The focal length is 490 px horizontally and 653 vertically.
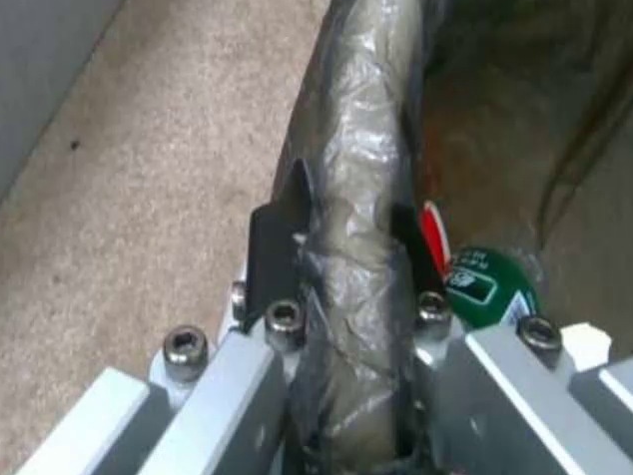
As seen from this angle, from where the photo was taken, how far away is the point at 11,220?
436mm

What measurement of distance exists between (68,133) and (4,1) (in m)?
0.142

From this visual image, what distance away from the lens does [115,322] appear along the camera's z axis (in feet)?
1.363

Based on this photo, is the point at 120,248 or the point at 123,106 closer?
the point at 120,248

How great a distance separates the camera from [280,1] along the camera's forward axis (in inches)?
24.08

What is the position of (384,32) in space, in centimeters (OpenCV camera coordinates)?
(1.6, -3.7, 11.9)

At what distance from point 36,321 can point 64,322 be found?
2.4cm

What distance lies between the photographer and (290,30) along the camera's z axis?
0.594 metres

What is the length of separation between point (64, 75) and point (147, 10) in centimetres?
13.5

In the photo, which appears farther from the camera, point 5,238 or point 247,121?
point 247,121

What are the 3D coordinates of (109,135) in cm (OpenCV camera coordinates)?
(-21.7, -8.0, 49.2)

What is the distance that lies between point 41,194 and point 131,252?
10.5cm

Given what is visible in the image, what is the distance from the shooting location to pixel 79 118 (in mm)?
494

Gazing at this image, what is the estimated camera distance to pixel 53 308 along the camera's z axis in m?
0.411

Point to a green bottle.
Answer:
(489, 284)

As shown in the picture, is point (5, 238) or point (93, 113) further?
point (93, 113)

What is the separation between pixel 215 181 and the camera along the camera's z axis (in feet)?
1.604

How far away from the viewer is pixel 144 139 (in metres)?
0.496
